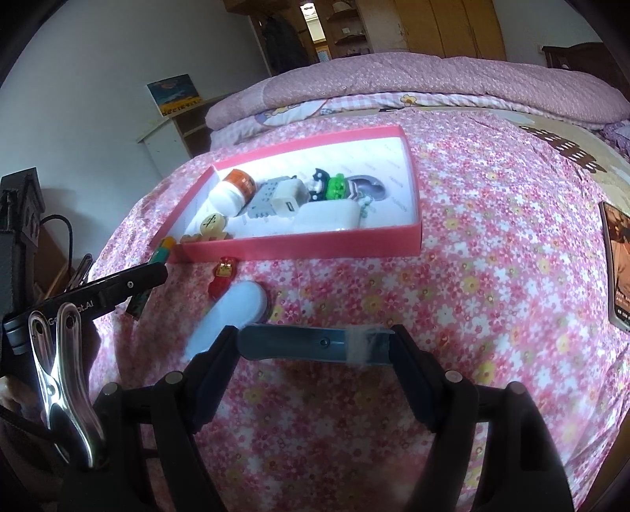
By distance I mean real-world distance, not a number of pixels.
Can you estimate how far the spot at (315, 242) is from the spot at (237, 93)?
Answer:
93.8 centimeters
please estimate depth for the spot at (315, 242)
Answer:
17.2 centimeters
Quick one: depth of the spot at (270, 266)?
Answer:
19.9 centimeters
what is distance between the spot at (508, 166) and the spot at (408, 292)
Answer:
20.7 centimeters
